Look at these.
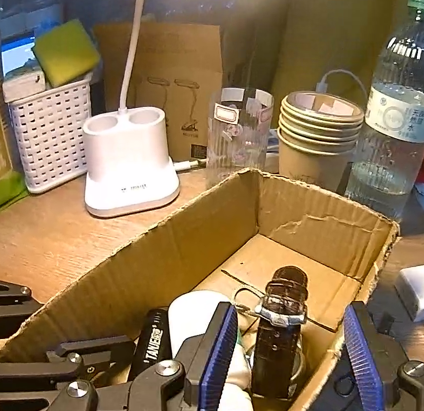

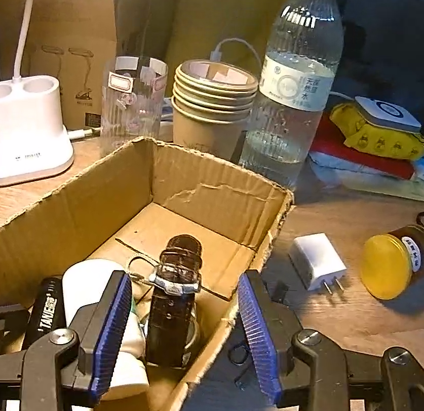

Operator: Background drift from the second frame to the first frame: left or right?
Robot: right
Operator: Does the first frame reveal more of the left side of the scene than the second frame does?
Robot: yes
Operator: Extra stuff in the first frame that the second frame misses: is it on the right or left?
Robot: left
